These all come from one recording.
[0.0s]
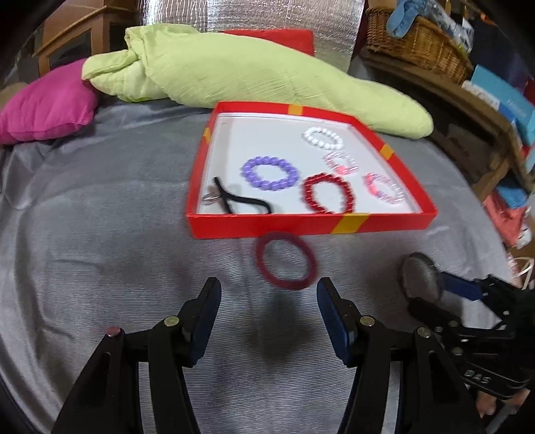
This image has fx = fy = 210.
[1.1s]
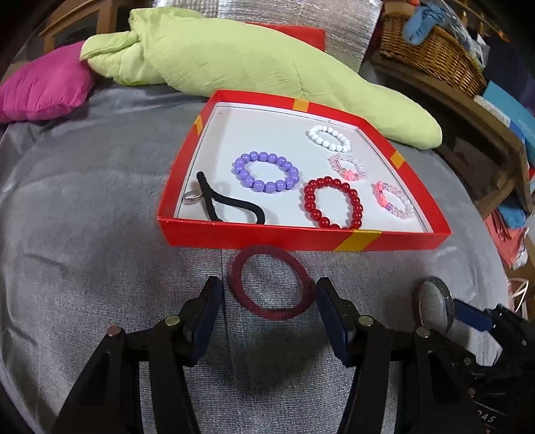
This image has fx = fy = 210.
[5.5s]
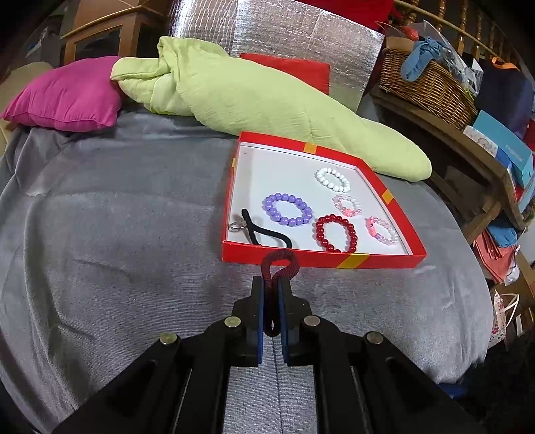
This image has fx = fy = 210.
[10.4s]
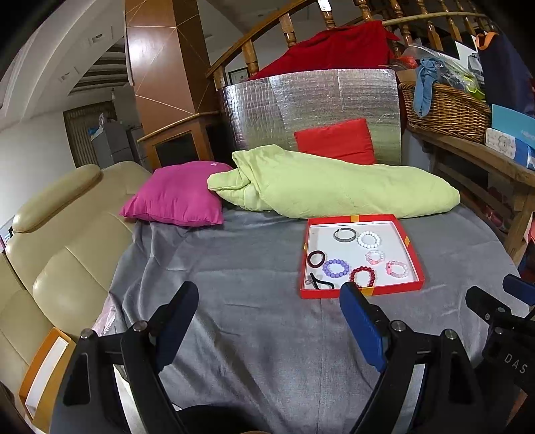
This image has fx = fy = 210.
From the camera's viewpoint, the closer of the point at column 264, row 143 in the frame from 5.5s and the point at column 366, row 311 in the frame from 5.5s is the point at column 366, row 311 in the frame from 5.5s.
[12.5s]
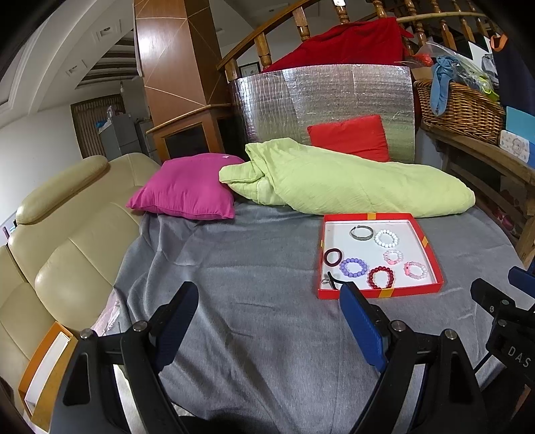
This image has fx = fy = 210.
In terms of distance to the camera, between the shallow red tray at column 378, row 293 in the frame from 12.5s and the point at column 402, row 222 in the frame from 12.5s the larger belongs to the point at column 402, row 222 in the frame from 12.5s.
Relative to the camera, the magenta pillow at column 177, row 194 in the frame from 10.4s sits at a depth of sixty-eight centimetres.
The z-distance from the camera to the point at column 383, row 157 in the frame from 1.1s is twenty-seven centimetres.
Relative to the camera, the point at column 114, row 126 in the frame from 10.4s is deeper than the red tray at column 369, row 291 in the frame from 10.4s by two hundred seventy-three centimetres.
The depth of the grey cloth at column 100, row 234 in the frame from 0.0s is fifteen centimetres.
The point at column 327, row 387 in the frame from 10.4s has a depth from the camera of twenty-four centimetres.
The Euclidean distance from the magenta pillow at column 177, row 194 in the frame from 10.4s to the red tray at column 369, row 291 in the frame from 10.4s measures sixty-six centimetres.
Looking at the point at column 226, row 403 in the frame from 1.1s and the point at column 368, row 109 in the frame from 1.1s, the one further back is the point at column 368, row 109 in the frame from 1.1s.
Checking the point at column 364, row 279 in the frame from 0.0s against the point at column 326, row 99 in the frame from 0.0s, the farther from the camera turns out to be the point at column 326, row 99 in the frame from 0.0s.
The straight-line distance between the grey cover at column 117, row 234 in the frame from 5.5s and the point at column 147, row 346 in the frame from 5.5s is thirteen centimetres.
